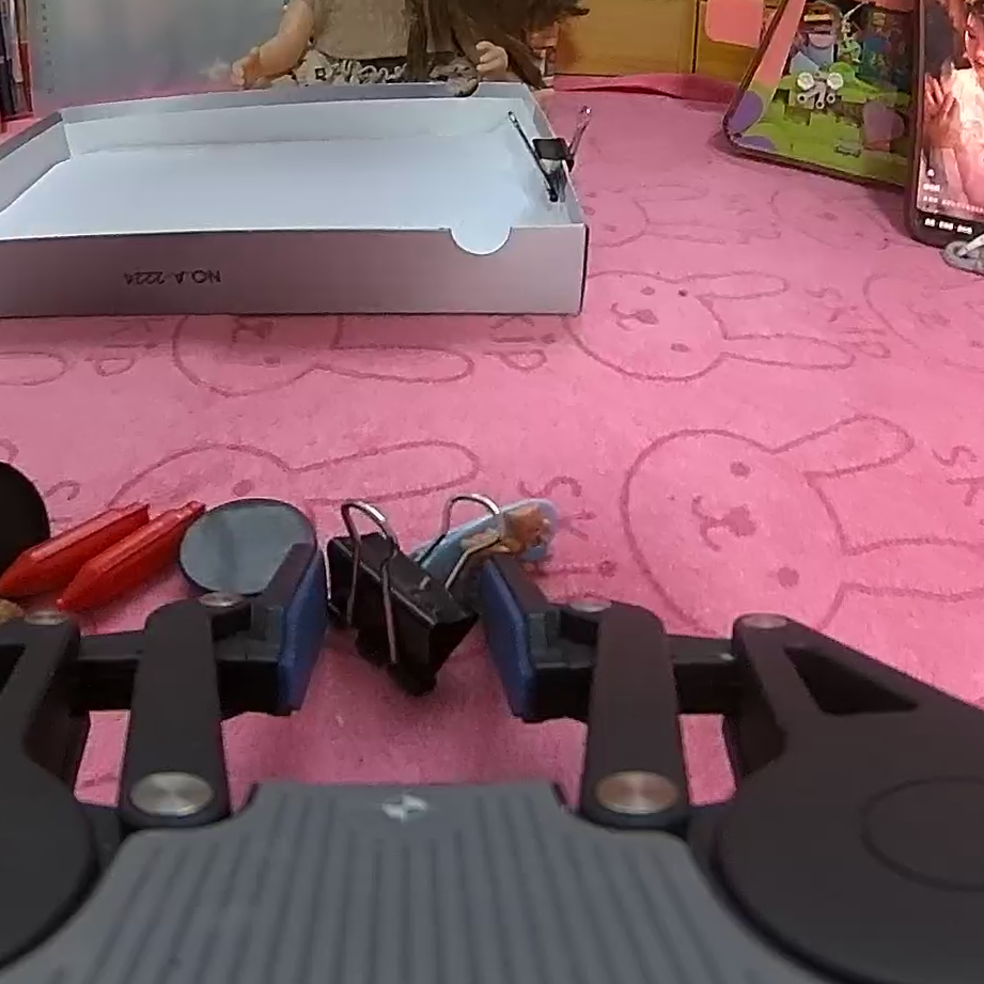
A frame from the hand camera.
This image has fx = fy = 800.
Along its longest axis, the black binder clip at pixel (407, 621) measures 3.3 centimeters.
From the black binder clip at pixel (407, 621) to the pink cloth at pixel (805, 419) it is 15.1 centimeters.
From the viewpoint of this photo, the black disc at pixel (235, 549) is 17.9 centimeters away.
